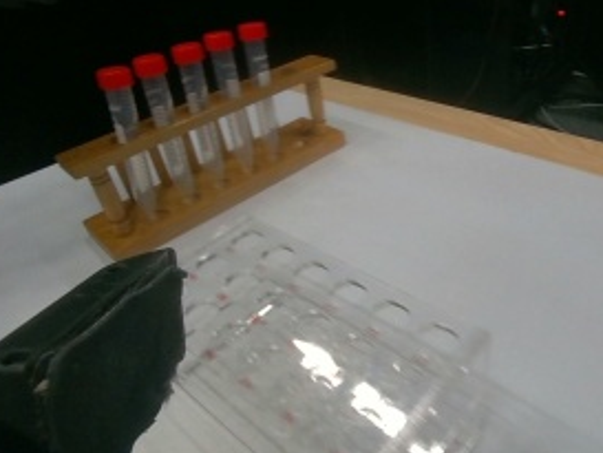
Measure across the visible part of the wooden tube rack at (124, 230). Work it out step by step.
Physical size ~ 8.2 cm
Edges: (196, 113), (232, 204)
Size in pixels = sqrt((232 - 196)**2 + (204 - 113)**2) = 98 px
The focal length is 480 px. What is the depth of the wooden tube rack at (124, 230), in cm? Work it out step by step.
Distance from the camera = focal length * physical size / size in pixels = 480 * 8.2 / 98 = 40.2 cm
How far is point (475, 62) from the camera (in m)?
1.544
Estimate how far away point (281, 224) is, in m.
0.389
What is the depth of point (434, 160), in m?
0.445
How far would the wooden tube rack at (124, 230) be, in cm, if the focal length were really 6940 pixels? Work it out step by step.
Distance from the camera = focal length * physical size / size in pixels = 6940 * 8.2 / 98 = 580.7 cm
